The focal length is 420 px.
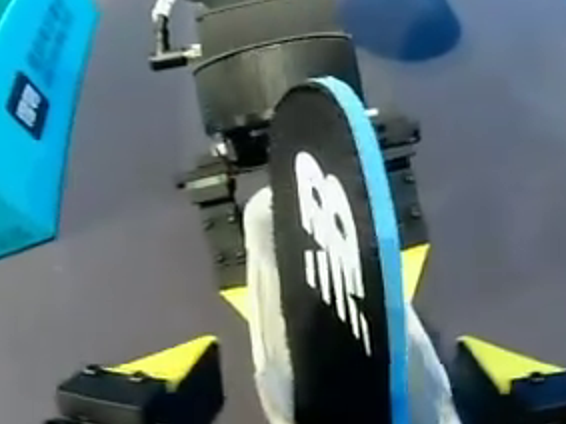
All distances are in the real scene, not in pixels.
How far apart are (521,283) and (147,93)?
1.245 ft

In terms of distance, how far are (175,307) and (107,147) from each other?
0.18 meters

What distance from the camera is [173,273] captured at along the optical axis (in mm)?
311

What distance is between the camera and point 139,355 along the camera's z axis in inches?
11.34

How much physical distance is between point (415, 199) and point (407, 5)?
0.861 ft

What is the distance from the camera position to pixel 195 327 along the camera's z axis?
288 millimetres

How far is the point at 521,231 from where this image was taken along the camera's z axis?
0.26 m

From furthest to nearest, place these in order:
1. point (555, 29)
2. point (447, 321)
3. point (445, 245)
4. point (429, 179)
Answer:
point (555, 29) → point (429, 179) → point (445, 245) → point (447, 321)

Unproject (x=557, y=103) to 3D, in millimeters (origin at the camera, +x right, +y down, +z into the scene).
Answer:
(227, -89, 291)

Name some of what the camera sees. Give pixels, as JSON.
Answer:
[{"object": "insole", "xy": [335, 271]}]

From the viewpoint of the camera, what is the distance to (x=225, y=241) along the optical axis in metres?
0.23

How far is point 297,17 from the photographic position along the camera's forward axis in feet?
0.58

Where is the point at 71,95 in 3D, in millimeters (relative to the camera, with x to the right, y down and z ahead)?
(-246, -127, 428)

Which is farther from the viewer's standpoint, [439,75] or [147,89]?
[147,89]

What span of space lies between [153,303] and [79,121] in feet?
0.78

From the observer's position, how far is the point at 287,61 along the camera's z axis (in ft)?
0.51

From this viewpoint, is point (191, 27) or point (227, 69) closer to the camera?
point (227, 69)

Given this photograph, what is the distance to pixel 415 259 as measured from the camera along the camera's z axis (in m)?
0.23
